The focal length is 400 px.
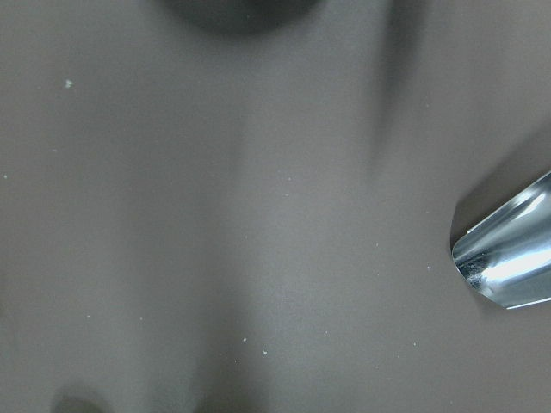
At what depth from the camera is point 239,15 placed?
276 millimetres

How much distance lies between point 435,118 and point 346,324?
6.70 inches

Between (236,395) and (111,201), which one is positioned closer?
(111,201)

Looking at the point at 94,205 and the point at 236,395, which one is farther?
the point at 236,395

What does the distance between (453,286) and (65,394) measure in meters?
0.32

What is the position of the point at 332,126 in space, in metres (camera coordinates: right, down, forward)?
(0.041, -0.057, 0.289)

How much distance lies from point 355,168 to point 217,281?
136 mm

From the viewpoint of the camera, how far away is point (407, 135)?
11.40 inches

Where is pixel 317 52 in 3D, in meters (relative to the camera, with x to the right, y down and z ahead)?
(0.029, -0.107, 0.280)

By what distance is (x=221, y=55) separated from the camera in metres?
0.28

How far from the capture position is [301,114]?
11.31 inches

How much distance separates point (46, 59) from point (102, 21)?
0.160 ft

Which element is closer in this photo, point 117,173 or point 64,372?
point 117,173

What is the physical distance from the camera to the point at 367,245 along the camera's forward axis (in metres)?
0.30

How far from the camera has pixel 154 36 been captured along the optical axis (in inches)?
10.96

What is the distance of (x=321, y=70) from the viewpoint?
0.28 m

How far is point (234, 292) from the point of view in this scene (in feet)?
1.02

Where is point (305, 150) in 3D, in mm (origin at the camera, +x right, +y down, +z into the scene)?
(21, -40, 291)

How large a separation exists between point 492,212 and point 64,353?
1.152 ft

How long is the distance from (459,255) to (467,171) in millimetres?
63

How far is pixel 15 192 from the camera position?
0.972 ft
